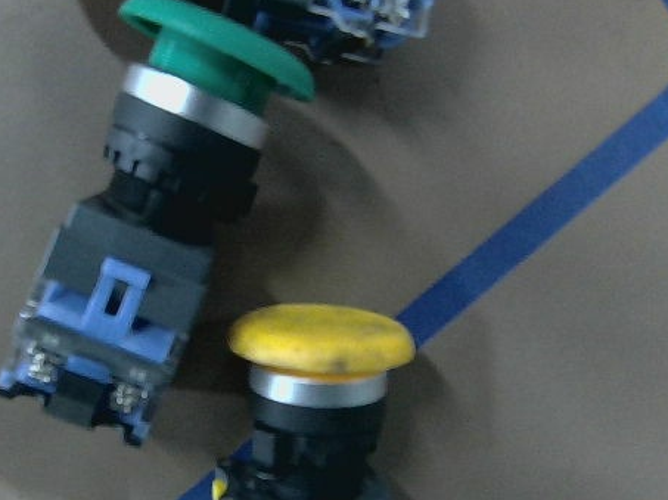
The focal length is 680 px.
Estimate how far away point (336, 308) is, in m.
0.15
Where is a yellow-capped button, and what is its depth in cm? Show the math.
Location: (310, 339)
Opposite edges: (229, 340), (412, 340)
Size in pixels = 412 - 229 = 183 px
True size ≈ 3.6 cm
Depth = focal length · true size / size in pixels = 680 · 3.6 / 183 = 13.4 cm
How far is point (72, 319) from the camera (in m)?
0.12
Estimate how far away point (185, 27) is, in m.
0.11
